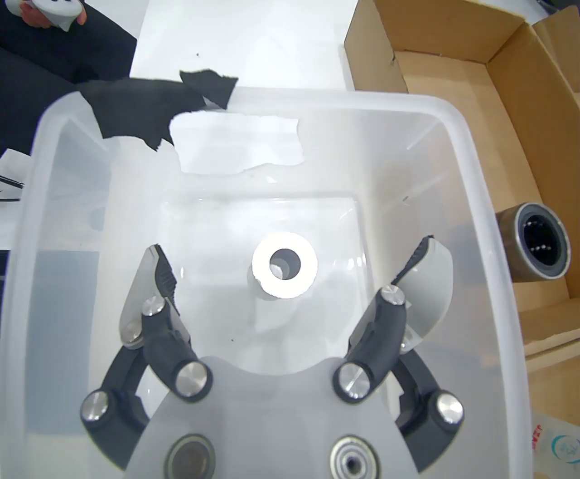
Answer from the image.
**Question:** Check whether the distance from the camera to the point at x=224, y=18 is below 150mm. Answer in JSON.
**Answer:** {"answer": false}

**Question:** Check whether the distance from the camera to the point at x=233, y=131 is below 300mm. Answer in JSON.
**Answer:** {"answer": true}

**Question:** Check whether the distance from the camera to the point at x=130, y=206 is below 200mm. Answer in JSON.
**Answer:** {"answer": true}

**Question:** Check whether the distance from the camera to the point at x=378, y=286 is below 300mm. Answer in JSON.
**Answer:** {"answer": true}

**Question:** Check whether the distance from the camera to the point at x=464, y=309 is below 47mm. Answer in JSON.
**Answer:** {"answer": false}

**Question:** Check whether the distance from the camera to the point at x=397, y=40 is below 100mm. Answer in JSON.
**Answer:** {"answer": false}

